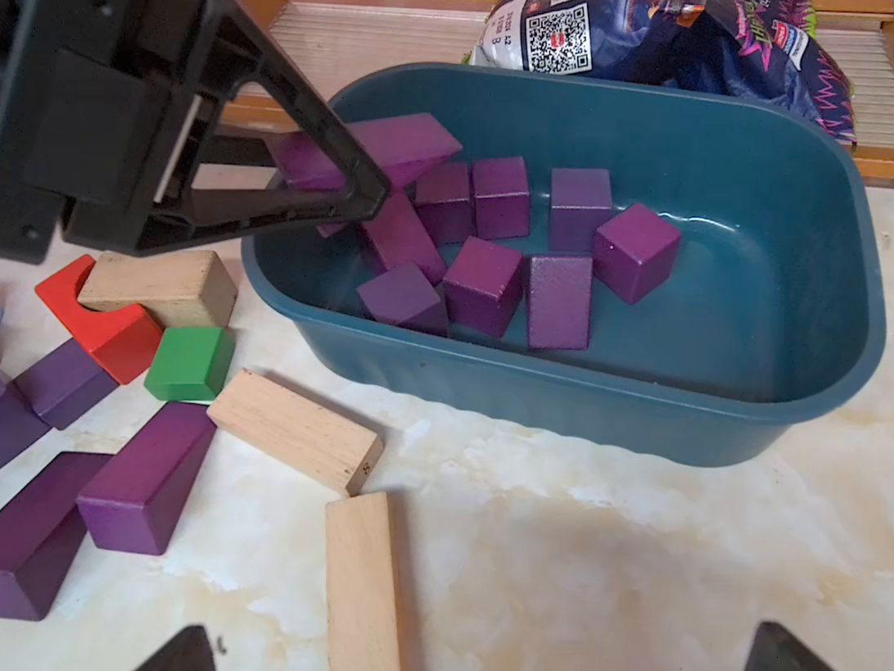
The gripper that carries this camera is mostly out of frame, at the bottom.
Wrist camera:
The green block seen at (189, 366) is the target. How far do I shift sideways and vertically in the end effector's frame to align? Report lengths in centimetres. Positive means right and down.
(-13.4, 3.5)
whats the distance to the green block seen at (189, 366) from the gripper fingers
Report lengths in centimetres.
21.2
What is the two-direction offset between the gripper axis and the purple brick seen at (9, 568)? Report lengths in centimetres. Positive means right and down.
(-16.9, 6.9)
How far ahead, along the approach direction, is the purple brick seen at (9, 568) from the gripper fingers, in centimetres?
8.0
